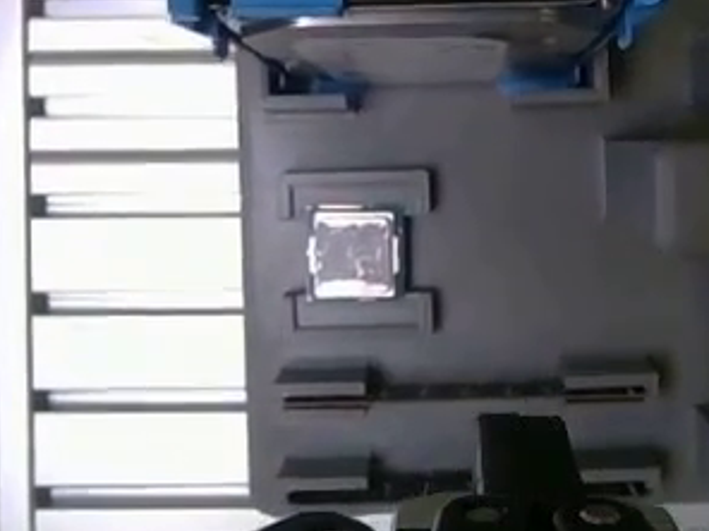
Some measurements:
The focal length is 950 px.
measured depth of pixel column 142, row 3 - 38.0 cm.
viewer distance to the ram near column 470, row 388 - 37.5 cm.
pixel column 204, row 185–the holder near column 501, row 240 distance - 12.0 cm.
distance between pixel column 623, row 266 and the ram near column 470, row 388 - 7.7 cm.
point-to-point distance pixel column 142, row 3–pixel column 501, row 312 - 18.9 cm.
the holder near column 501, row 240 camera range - 36.9 cm.
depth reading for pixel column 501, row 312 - 37.3 cm.
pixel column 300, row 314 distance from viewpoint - 37.3 cm.
